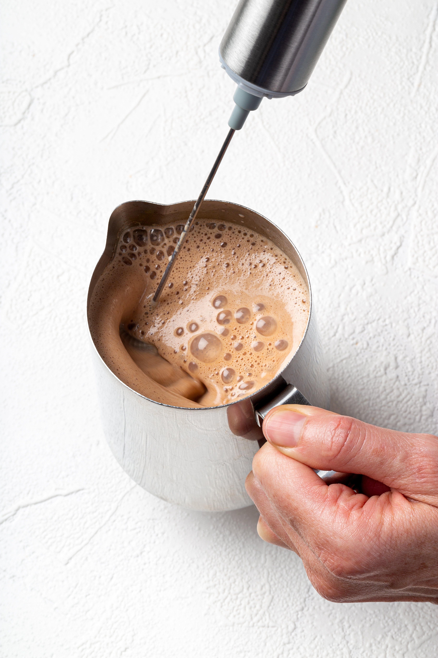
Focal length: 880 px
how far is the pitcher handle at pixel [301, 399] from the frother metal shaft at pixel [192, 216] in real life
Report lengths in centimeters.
about 8.2cm
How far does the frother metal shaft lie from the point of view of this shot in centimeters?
about 33.2cm
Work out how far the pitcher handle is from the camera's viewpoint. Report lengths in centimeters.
about 30.7cm
